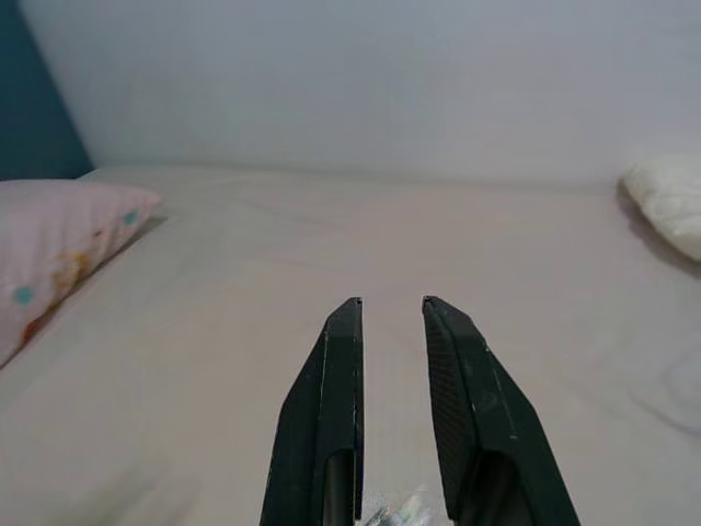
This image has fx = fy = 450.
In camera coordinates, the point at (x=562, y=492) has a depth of 63 mm.
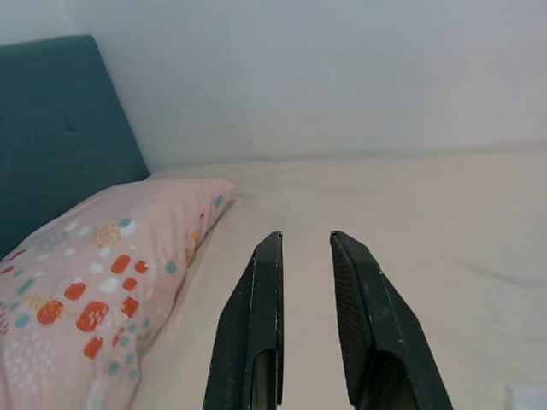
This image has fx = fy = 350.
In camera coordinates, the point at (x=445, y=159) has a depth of 931 mm.
